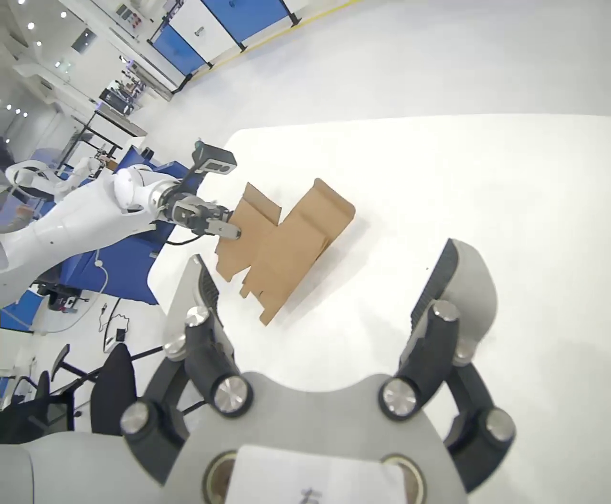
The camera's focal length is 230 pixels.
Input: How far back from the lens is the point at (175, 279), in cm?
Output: 60.7cm.
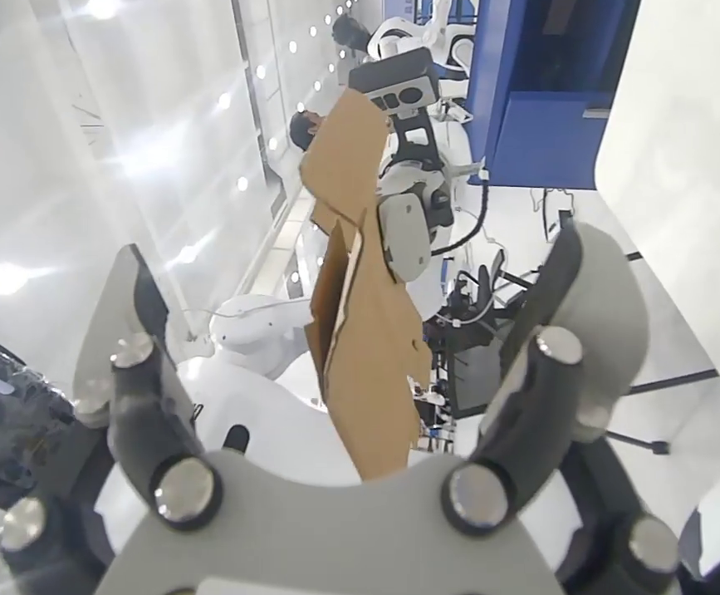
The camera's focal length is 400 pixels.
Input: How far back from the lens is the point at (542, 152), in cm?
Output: 105.7cm.
